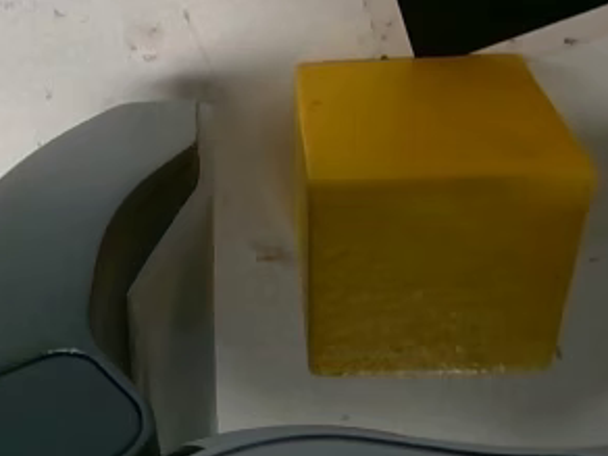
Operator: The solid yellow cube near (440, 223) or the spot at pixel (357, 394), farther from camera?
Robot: the spot at pixel (357, 394)
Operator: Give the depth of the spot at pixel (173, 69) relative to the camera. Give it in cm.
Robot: approx. 14.0 centimeters
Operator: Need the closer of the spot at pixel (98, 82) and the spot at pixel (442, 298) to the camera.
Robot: the spot at pixel (442, 298)
